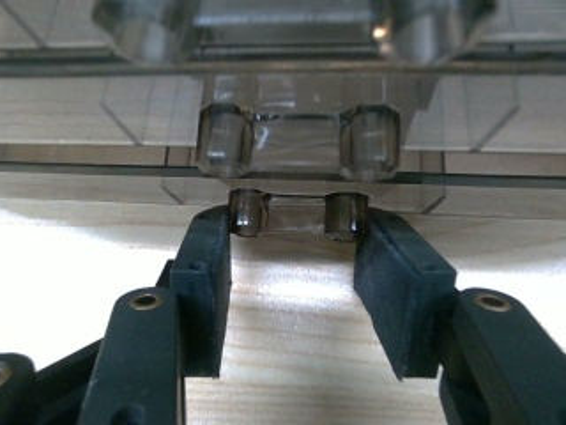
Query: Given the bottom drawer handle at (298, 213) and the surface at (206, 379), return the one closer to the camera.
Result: The bottom drawer handle at (298, 213) is the nearer one.
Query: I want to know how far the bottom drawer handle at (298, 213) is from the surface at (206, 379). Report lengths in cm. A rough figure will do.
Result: 6 centimetres
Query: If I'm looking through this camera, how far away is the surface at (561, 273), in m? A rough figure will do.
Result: Roughly 0.11 metres.
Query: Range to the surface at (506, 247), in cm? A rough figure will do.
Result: Somewhere near 11 centimetres.
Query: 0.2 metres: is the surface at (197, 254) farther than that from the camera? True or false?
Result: False
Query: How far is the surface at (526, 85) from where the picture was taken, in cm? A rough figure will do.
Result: Close to 5 centimetres.
